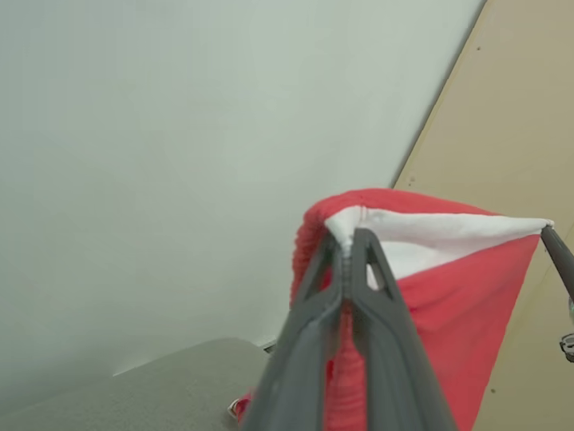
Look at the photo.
From the viewpoint of this photo, the spot at (159,383) is 577 millimeters away.
The spot at (181,365) lies at roughly 627 millimeters from the camera.
The distance separating the spot at (159,383) and the spot at (150,397) is roughly 29 millimeters.
A string stretched from the spot at (97,391) to the spot at (213,399) would measure 152 millimeters.
The depth at the spot at (150,397) is 549 millimeters.
The spot at (213,399) sits 585 millimeters from the camera.
The camera is separated from the spot at (97,391) by 528 millimeters.
